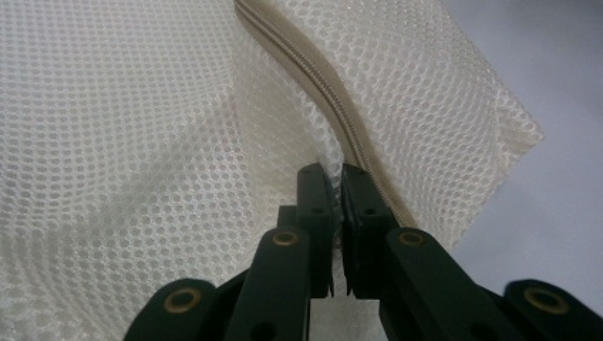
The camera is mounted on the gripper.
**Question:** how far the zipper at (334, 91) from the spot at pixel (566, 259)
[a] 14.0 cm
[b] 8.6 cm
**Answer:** a

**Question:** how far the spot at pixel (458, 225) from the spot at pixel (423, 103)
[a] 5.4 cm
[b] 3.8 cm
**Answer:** a

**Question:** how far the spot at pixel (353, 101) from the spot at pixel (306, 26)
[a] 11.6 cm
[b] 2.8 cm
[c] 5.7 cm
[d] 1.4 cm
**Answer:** b

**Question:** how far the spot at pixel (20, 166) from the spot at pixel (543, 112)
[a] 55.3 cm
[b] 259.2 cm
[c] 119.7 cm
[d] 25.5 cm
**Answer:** d

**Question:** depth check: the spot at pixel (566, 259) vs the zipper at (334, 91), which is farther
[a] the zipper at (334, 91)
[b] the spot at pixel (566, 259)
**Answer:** b

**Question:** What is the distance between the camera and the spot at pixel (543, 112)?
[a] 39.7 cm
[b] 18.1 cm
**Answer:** b

